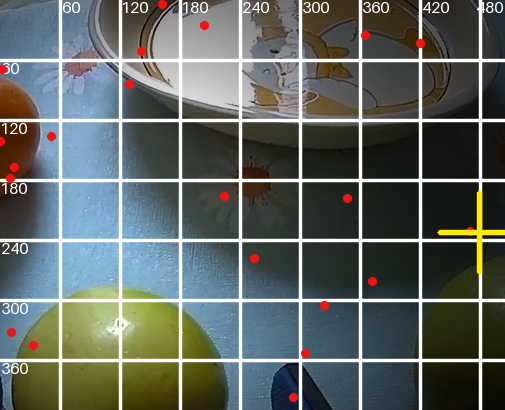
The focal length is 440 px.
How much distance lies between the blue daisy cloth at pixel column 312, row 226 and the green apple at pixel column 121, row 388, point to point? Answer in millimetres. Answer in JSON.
{"estimate_mm": 97}

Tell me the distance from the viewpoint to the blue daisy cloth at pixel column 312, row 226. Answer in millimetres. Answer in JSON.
{"estimate_mm": 161}

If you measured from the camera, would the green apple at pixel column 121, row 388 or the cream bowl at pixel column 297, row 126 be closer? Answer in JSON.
{"estimate": "green apple"}

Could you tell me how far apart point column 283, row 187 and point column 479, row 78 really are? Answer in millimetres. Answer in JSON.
{"estimate_mm": 96}

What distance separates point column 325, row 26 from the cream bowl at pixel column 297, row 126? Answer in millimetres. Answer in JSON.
{"estimate_mm": 112}

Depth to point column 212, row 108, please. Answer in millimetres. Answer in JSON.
{"estimate_mm": 145}

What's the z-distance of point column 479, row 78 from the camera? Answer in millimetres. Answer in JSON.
{"estimate_mm": 158}

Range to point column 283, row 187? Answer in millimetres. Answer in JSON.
{"estimate_mm": 170}

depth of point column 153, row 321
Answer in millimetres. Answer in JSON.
{"estimate_mm": 95}

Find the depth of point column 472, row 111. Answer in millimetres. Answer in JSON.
{"estimate_mm": 197}

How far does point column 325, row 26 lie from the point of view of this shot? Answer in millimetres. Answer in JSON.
{"estimate_mm": 223}

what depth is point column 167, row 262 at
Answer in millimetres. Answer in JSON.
{"estimate_mm": 152}

